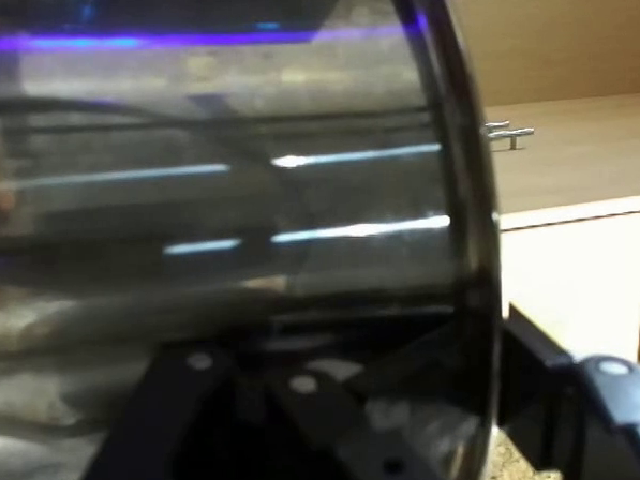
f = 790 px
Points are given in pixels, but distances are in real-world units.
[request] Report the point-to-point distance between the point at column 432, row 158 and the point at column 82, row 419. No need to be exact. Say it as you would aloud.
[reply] three inches
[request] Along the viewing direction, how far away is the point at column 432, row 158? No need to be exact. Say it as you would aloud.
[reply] six inches
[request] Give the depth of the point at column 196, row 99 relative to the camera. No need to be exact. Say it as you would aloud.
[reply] five inches
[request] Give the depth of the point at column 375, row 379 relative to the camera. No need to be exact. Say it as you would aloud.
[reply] five inches
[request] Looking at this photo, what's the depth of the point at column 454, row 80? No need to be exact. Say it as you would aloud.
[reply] six inches
